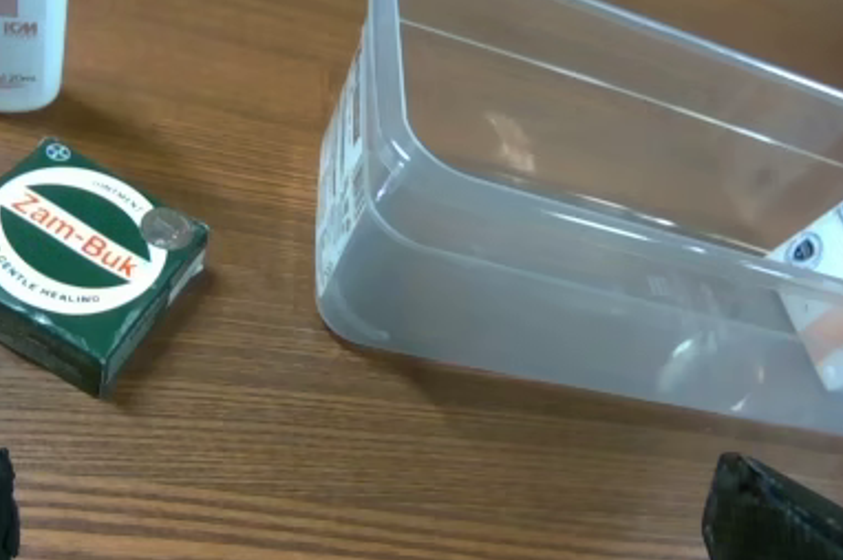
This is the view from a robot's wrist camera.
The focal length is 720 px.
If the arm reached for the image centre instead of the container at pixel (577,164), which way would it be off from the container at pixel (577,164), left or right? Left.
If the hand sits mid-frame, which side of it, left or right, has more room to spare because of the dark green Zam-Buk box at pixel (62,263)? Right.
